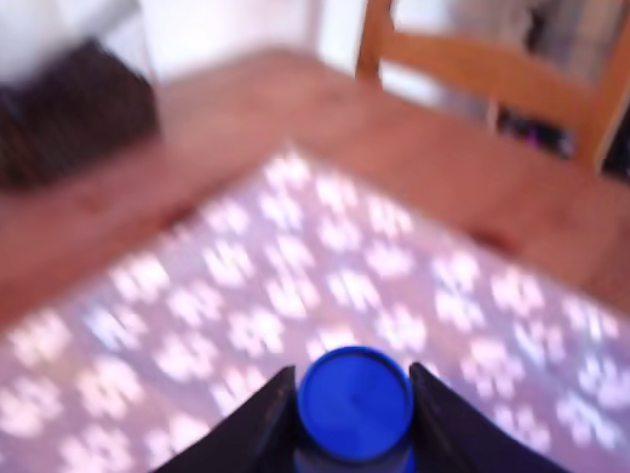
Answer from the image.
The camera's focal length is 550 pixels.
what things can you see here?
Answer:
a round-topped object in a gripper, a table, a patterned cloth, a chair, a dark box-like thing
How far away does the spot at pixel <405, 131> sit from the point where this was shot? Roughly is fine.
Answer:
Approximately 53 cm
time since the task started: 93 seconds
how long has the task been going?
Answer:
it's been going for 93 seconds.
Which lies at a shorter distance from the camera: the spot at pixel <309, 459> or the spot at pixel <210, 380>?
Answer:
The spot at pixel <309, 459>
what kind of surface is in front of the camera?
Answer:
it's a wooden table partly covered by a purplish cloth with a pale pattern.
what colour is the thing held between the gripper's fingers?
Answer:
blue
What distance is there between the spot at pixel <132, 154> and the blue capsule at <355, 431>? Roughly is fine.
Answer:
Approximately 42 cm
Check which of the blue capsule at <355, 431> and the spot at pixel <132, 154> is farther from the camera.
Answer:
The spot at pixel <132, 154>
